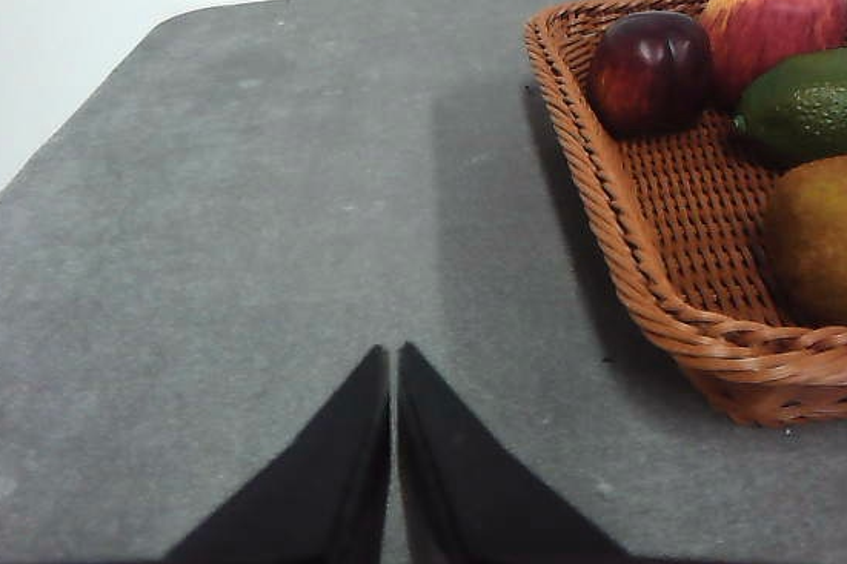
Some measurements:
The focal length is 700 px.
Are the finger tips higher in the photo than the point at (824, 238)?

no

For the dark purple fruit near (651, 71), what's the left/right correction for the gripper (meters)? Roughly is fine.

0.13 to the right

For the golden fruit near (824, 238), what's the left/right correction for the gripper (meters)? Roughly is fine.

0.14 to the right

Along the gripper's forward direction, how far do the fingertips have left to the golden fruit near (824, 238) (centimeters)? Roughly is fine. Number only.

11

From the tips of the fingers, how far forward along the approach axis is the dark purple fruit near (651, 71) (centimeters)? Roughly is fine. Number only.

24

